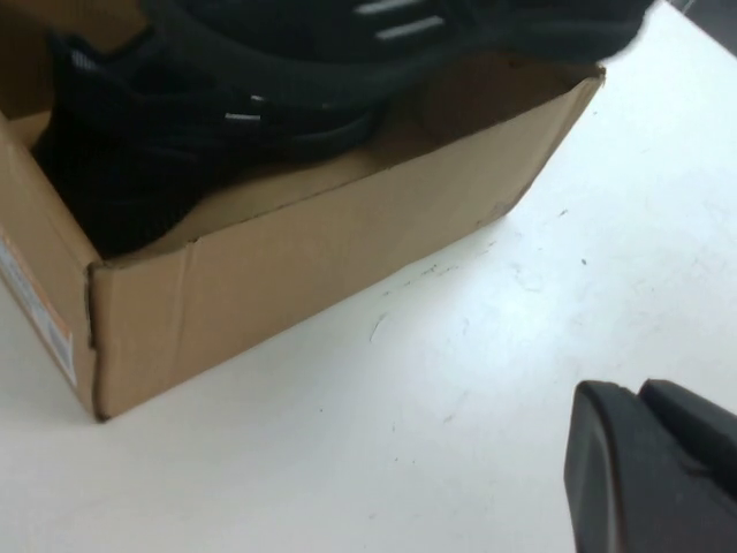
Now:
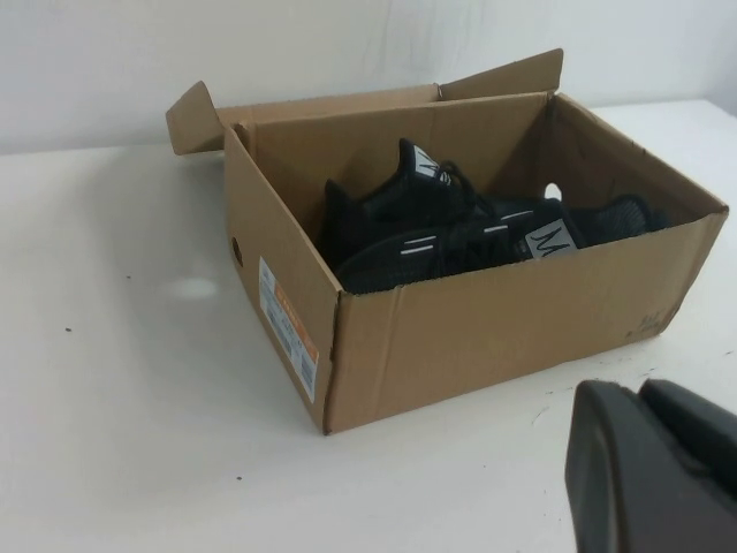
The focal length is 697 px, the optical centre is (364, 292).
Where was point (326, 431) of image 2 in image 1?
[101, 417]
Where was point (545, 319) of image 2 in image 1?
[389, 232]
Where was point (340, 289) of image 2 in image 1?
[90, 261]
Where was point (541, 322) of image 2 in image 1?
[385, 235]
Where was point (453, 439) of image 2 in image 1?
[279, 392]
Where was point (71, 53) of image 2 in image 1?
out of view
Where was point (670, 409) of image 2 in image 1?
on the gripper
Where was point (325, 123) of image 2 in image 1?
out of view
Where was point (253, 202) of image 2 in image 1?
out of view
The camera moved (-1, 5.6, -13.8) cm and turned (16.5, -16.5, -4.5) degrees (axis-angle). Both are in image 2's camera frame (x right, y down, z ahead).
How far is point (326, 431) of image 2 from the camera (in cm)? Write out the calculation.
In image 1: (101, 417)
Lens distortion: small
With the camera's turn undone = (101, 417) rotated by (-16.5, 16.5, 4.5) degrees = (284, 611)
Parallax in y = 611 − 431 = 180 px
Pixels from centre = 611 − 292 = 319 px
Depth = (focal length × move down − pixels from centre × move ahead) ÷ parallax = (697 × 5.6 − 319 × (-13.8)) ÷ 180 = (3903.2 − (-4402.2)) ÷ 180 = 8305.4 ÷ 180 = 46.1 cm
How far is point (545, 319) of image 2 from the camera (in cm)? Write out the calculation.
In image 1: (389, 232)
Lens distortion: small
With the camera's turn undone = (389, 232) rotated by (-16.5, 16.5, 4.5) degrees = (598, 449)
Parallax in y = 449 − 319 = 130 px
Pixels from centre = 449 − 292 = 157 px
Depth = (focal length × move down − pixels from centre × move ahead) ÷ parallax = (697 × 5.6 − 157 × (-13.8)) ÷ 130 = (3903.2 − (-2166.6)) ÷ 130 = 6069.8 ÷ 130 = 46.7 cm
